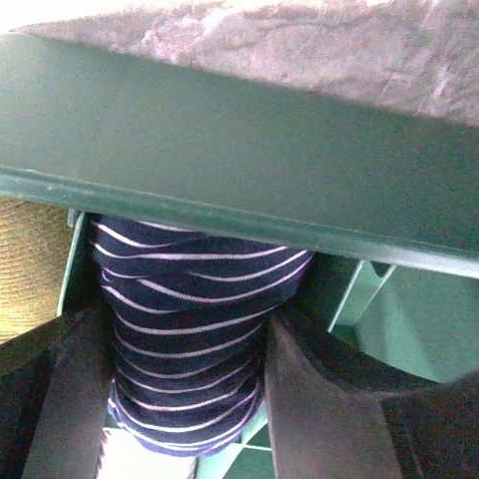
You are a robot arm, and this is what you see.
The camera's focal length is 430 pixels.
Question: Is the cloth at 194,284 at a distance of less than 2 cm from the tips of the gripper fingers? (yes/no)
Answer: No

